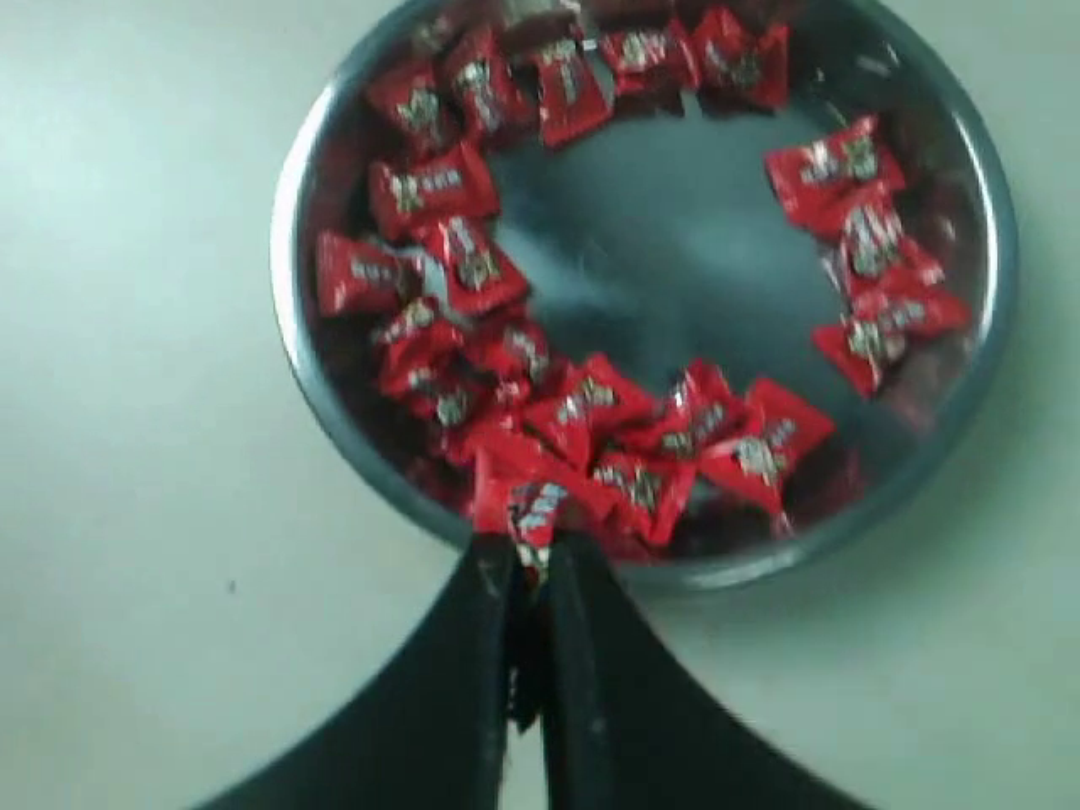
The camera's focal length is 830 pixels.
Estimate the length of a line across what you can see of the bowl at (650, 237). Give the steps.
Physical size ≈ 14.5 cm
Opposite edges: (571, 355), (1008, 195)
Apparent size = √((1008 - 571)² + (355 - 195)²) = 465 px
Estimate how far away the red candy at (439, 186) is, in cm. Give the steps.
Physical size ≈ 4.3 cm
Opposite edges: (371, 204), (489, 174)
Apparent size = √((489 - 371)² + (204 - 174)²) = 122 px
Depth = focal length × physical size / apparent size = 830 × 4.3 / 122 = 29.3 cm
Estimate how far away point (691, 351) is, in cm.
28.8
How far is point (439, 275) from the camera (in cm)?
29.3
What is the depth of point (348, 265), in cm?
27.4
